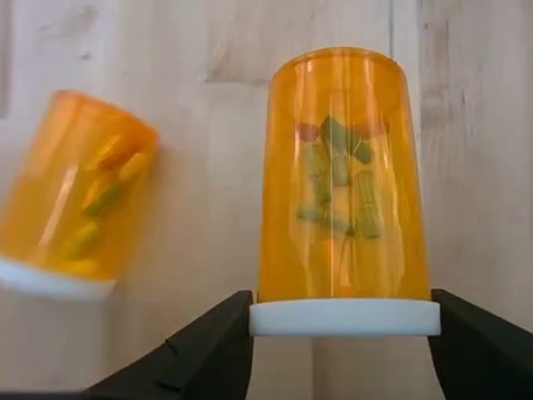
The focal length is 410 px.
What's the camera depth reading for the translucent orange pill bottle @ [55, 254]? about 129 millimeters
Longest side of the translucent orange pill bottle @ [55, 254] — how long? about 66 millimeters
